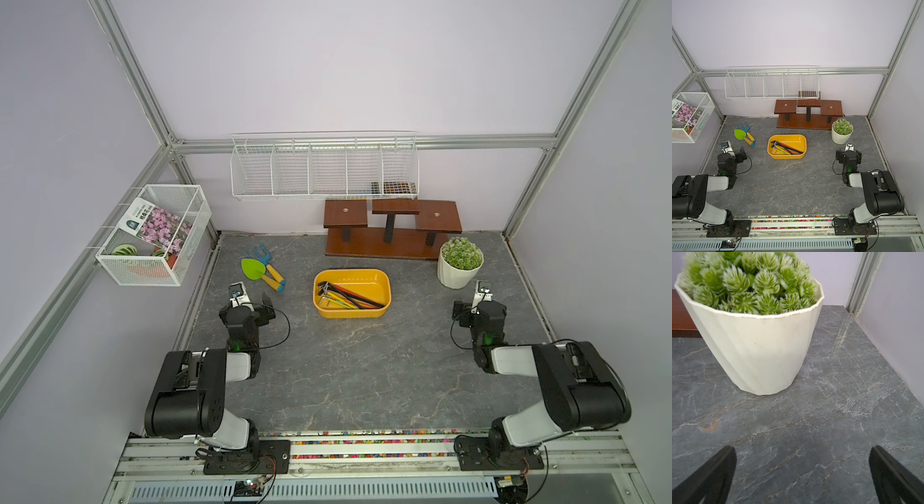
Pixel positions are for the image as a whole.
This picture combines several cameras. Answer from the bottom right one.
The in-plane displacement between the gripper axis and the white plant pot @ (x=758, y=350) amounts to 1 inch left and 2 inches up.
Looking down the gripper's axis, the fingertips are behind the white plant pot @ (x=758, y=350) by 2 inches.
